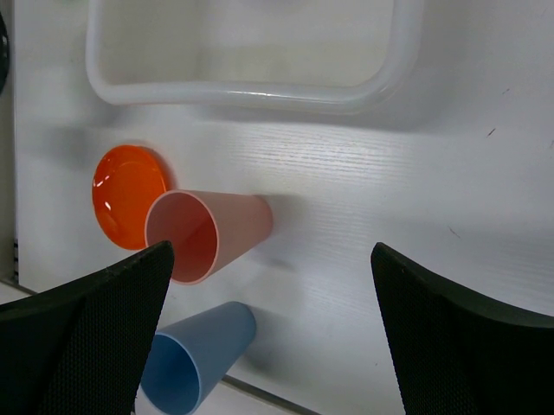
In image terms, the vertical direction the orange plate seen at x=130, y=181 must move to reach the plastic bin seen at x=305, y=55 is up.
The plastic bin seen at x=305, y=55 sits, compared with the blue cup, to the right in the photo.
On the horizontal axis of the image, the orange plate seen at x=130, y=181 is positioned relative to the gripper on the left.
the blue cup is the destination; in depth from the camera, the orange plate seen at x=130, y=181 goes closer
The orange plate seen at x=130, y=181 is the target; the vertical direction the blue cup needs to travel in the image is up.
